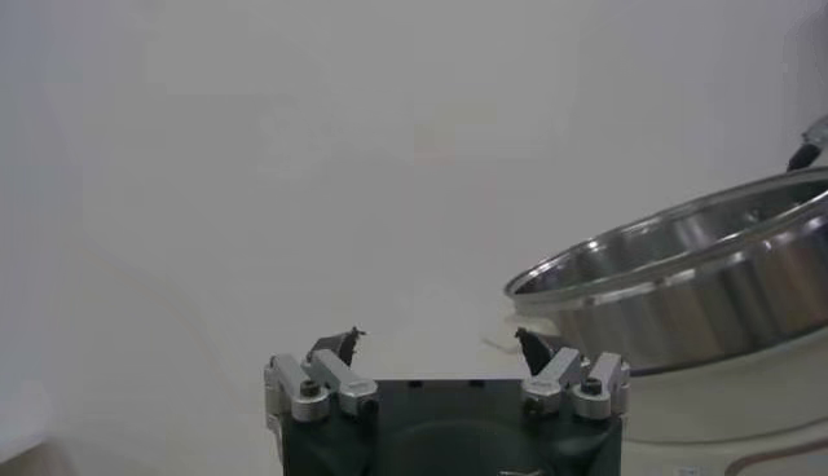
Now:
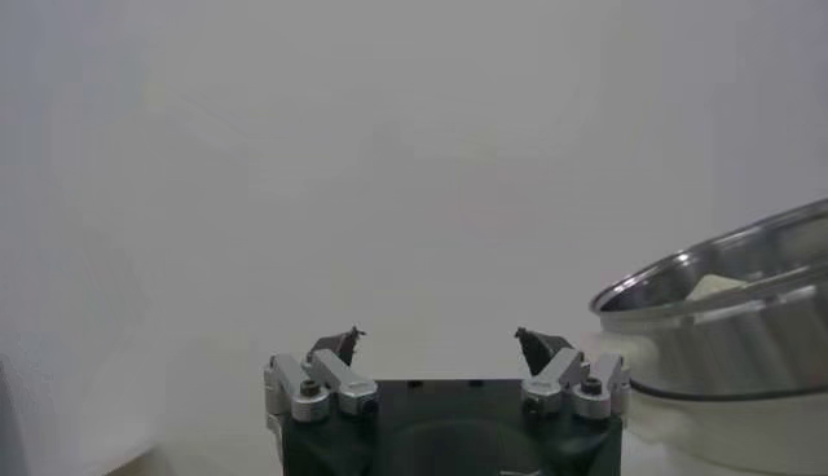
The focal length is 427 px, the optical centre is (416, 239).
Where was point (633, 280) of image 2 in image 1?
[548, 264]
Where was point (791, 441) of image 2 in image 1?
[669, 410]
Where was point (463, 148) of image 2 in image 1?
[392, 129]
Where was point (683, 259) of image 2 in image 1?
[593, 246]
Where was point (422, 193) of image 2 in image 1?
[349, 174]
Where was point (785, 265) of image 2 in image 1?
[680, 253]
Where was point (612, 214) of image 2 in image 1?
[534, 201]
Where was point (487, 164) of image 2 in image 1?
[415, 148]
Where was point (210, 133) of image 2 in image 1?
[112, 98]
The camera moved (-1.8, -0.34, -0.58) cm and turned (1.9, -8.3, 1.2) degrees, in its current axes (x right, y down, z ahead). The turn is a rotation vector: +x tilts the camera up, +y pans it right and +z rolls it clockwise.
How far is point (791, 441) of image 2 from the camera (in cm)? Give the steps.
Match in image 1: (669, 410)
Lens distortion: small
Corrected for the turn = (669, 410) rotated by (-1.9, 8.3, -1.2) degrees = (770, 440)
Disparity in x = 770 - 791 = -21 px
Pixels from centre = 770 - 416 = 354 px
Depth = (focal length * move right - pixels from centre * move ahead) / disparity = (427 * (-1.8) - 354 * (-0.58)) / (-21) = (-768.6 - (-205.32)) / (-21) = -563.28 / (-21) = 26.8 cm
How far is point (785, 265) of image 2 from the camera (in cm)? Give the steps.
Match in image 1: (680, 253)
Lens distortion: small
Corrected for the turn = (680, 253) rotated by (-1.9, 8.3, -1.2) degrees = (776, 263)
Disparity in x = 776 - 785 = -9 px, too small to triangulate
Depth ≈ 44.7 cm
